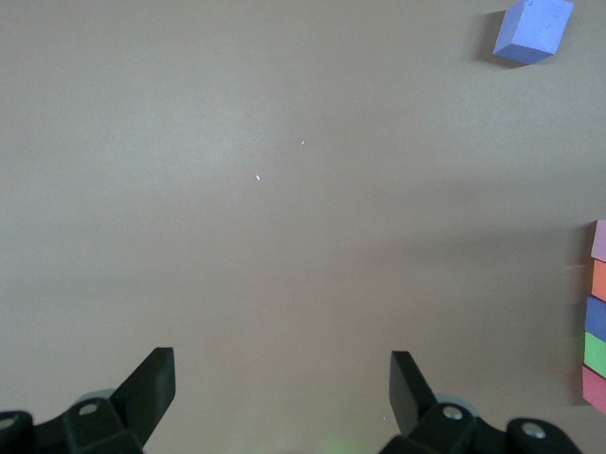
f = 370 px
Tell me how far into the scene the point at (214, 109) sits, measured from the camera. Measure in meters.
0.565 m
quick check: the point at (475, 200) or the point at (254, 430) closer to cam?
the point at (475, 200)
How far away from the viewer does the point at (410, 346) sit in meters?
0.628 m
Depth of the point at (262, 219) from the viewer in meters?
0.597 m
